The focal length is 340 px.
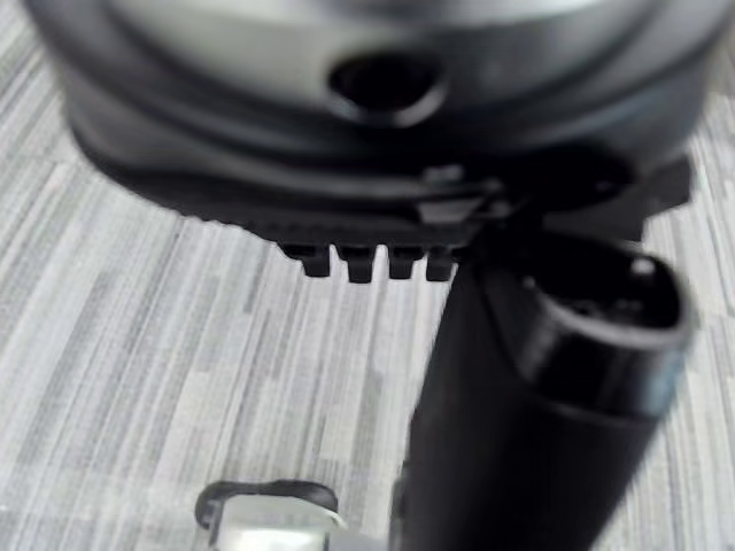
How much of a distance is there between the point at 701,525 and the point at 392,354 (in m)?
0.639

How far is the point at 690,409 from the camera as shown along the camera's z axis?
66.4 centimetres

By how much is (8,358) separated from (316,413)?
1.481ft

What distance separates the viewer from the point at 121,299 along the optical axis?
534 millimetres

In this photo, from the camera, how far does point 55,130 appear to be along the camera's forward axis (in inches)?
22.90

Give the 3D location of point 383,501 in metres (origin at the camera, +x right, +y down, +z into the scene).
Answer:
(-0.002, 0.313, 0.532)

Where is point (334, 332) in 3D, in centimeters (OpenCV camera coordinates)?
(-8.3, 6.0, 57.7)

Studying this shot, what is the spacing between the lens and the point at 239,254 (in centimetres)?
57.9

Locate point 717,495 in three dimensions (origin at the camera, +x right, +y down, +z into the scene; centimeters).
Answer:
(61.9, 36.7, 63.1)

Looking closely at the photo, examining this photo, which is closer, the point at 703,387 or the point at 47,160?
the point at 47,160

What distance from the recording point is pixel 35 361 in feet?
1.623

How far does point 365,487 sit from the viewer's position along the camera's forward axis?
0.531 metres

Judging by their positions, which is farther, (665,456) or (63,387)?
(665,456)

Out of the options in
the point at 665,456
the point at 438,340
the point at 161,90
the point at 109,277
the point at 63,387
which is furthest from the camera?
the point at 665,456

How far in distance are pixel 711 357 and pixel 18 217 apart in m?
1.295

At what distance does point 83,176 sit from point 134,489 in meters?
0.503

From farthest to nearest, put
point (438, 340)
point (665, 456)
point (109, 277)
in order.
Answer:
point (665, 456)
point (109, 277)
point (438, 340)

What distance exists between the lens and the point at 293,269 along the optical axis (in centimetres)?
59.0

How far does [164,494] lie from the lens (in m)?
0.482

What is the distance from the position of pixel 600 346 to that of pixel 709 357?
929mm

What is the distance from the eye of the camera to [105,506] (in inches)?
18.39

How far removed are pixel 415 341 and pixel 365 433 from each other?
0.558 ft

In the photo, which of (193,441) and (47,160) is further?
(47,160)
